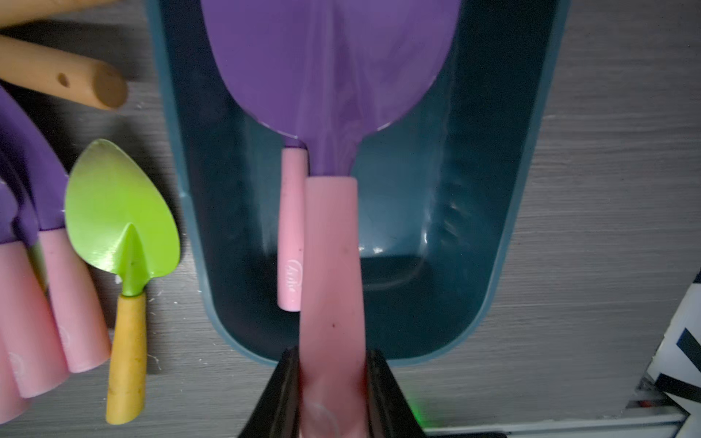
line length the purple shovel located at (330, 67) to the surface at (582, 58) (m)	0.191
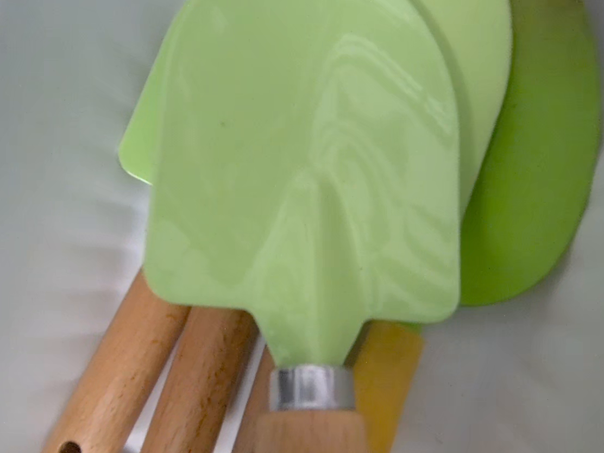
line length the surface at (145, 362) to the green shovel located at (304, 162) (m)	0.080
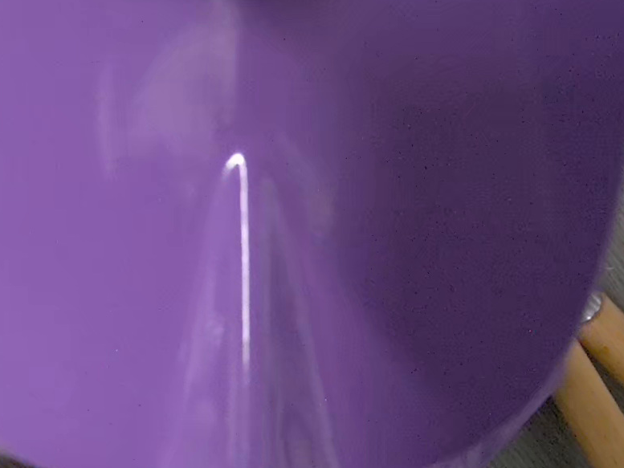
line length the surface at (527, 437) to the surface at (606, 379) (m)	0.052
